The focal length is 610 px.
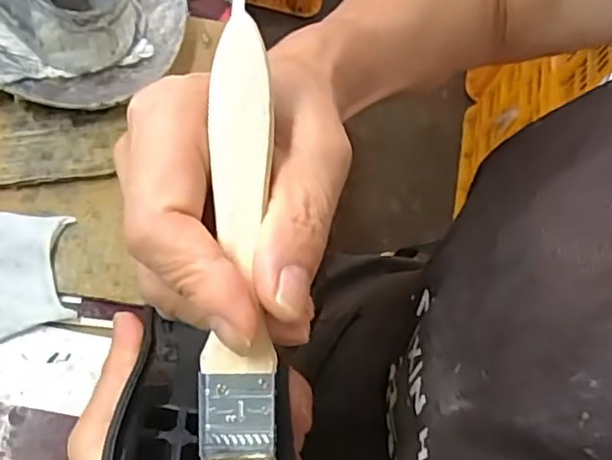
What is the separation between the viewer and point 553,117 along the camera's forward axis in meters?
0.272

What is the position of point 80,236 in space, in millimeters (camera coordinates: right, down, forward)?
(-155, 4, 404)

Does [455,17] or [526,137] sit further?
[455,17]

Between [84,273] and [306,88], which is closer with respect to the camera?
[306,88]

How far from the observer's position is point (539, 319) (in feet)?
0.613

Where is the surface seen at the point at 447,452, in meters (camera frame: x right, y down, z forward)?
(0.049, 0.077, 0.209)

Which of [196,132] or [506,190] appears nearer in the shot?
[196,132]

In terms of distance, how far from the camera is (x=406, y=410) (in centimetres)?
24.7

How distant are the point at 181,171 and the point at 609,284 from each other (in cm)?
12.3

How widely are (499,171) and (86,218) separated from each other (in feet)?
0.880

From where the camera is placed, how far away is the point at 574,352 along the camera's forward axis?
0.545 feet

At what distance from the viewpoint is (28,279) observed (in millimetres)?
376

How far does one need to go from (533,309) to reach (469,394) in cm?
3.4

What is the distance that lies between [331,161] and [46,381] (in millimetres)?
271

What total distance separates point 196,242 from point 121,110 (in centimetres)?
31.9

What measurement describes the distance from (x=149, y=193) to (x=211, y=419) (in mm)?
65

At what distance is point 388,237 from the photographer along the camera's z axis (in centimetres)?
153.1

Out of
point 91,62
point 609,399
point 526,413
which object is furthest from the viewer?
point 91,62

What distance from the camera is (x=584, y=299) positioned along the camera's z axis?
0.589 feet

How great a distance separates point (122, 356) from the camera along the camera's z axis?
22.6cm

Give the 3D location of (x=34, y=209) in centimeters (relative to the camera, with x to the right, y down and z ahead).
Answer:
(-19.1, -1.5, 41.0)

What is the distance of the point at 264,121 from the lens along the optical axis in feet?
0.583

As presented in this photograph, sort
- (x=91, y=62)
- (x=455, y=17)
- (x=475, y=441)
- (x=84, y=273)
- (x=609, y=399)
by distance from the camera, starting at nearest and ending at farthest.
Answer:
(x=609, y=399), (x=475, y=441), (x=455, y=17), (x=84, y=273), (x=91, y=62)
